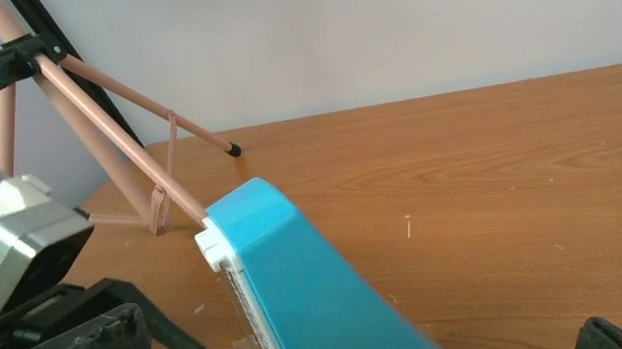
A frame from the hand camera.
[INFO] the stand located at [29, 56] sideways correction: 28.0 cm to the left
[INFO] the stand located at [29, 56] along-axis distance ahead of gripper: 29.6 cm
